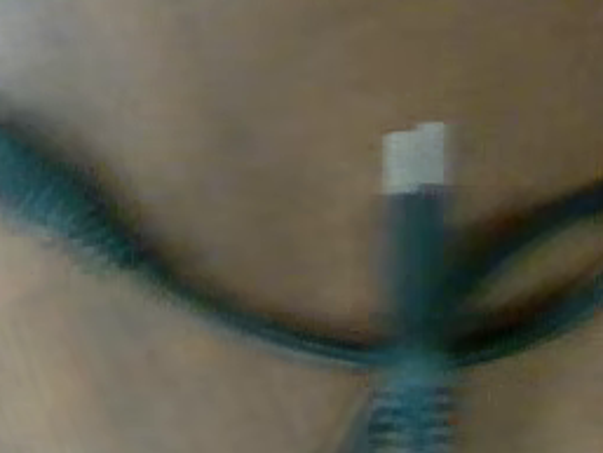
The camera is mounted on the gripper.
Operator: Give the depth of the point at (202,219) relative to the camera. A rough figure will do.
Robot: 0.14 m
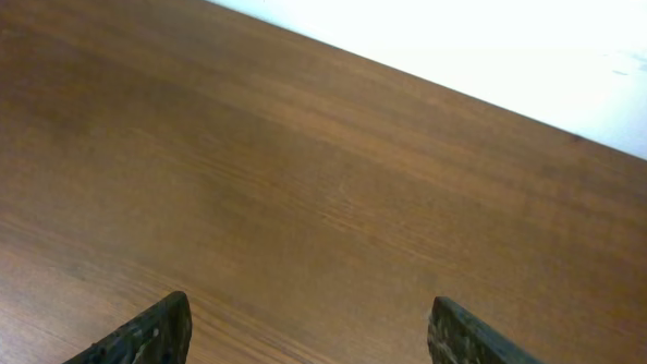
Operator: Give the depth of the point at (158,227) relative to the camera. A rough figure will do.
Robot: 0.42 m
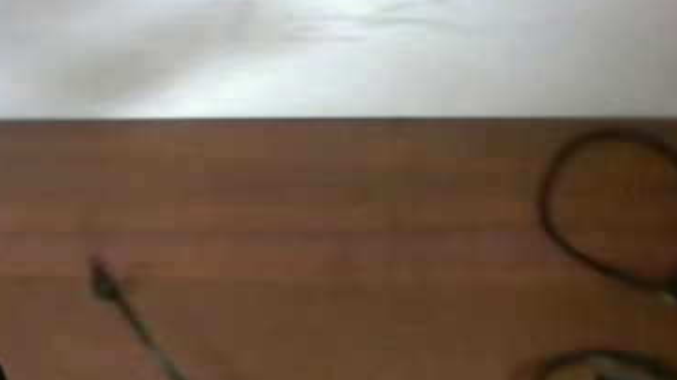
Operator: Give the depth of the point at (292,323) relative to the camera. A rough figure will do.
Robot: 0.47 m
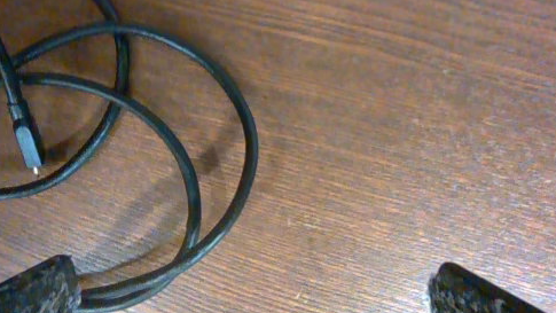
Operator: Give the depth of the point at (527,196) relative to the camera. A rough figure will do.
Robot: 0.17 m
